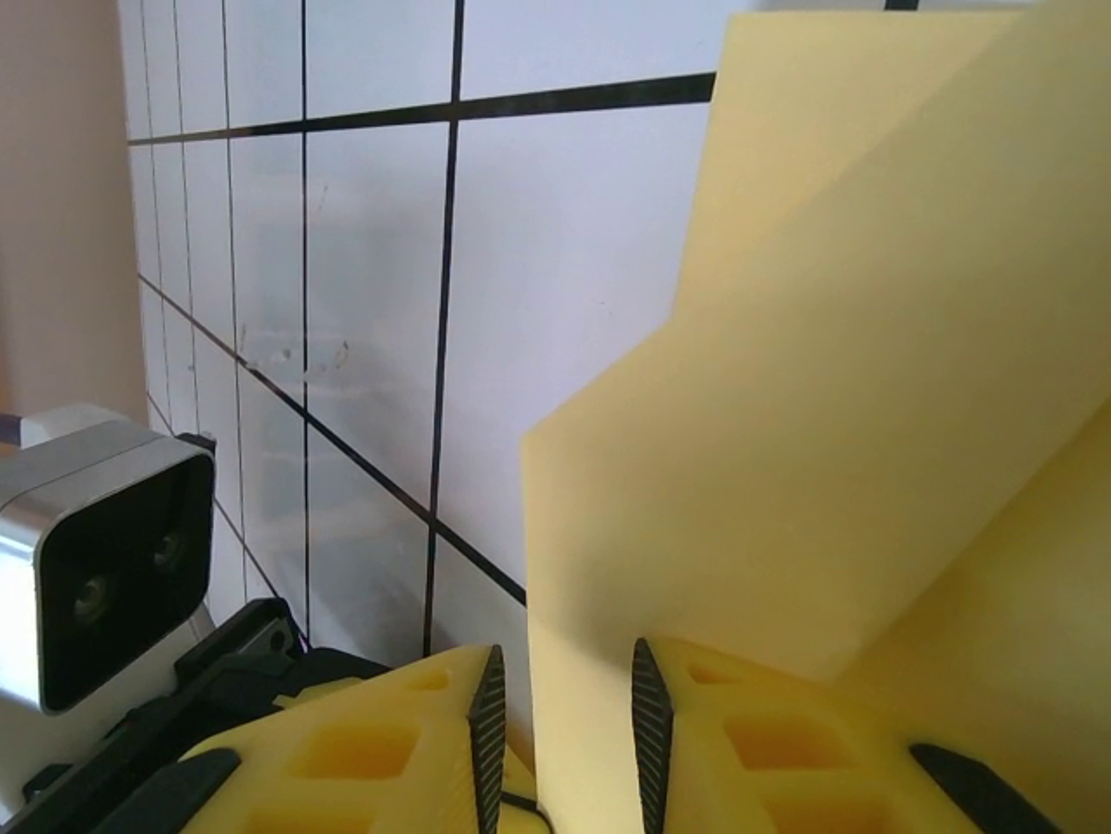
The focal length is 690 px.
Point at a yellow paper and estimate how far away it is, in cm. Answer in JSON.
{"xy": [757, 487], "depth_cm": 8.8}
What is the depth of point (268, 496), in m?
0.31
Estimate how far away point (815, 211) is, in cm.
8.1
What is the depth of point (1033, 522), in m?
0.07
